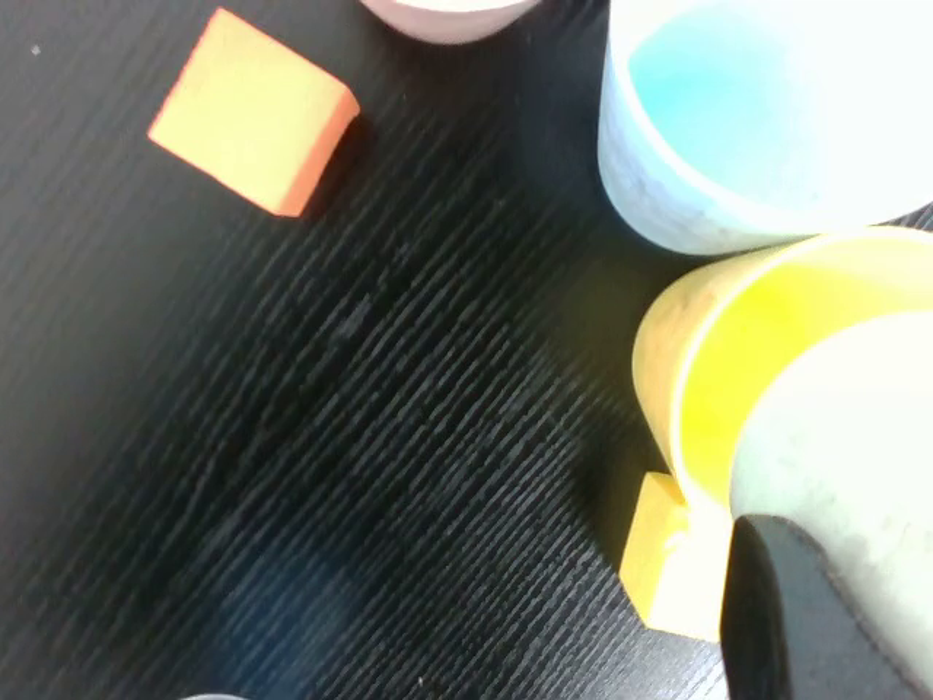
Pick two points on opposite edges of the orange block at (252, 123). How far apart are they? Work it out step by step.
True span: about 3.8 cm
Edge pixels: (218, 181), (295, 52)
Span in the image = sqrt((295 - 218)^2 + (181 - 52)^2) = 150 px
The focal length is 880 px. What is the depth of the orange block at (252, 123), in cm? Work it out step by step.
Depth = focal length * true span / span in the image = 880 * 3.8 / 150 = 22.3 cm
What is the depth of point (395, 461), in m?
0.280
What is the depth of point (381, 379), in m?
0.277
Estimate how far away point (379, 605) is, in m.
0.283
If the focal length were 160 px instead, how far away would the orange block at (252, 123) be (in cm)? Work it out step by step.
Depth = focal length * true span / span in the image = 160 * 3.8 / 150 = 4.1 cm
